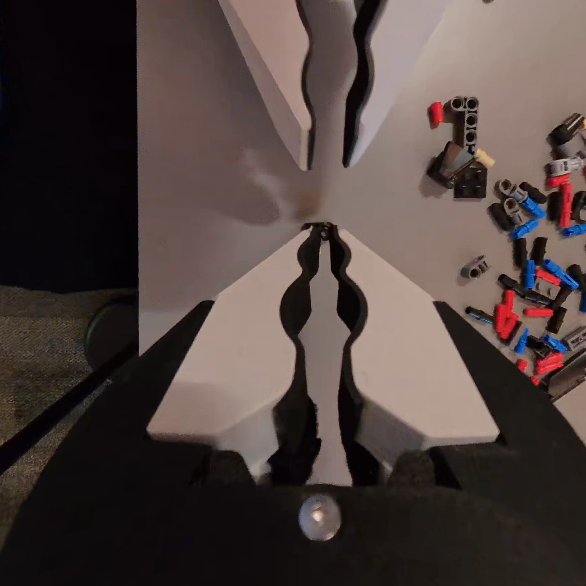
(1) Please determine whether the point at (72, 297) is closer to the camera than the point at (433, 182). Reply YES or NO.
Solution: NO
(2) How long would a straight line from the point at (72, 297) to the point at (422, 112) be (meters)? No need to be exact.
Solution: 0.98
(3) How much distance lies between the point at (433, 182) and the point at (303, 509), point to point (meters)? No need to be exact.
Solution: 0.17
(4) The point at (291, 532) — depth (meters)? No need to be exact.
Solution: 0.05
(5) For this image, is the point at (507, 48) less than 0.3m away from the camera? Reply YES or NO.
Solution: YES
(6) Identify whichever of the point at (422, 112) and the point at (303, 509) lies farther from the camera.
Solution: point at (422, 112)
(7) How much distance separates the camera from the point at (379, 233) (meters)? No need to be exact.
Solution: 0.19
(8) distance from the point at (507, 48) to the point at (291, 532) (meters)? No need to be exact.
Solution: 0.23
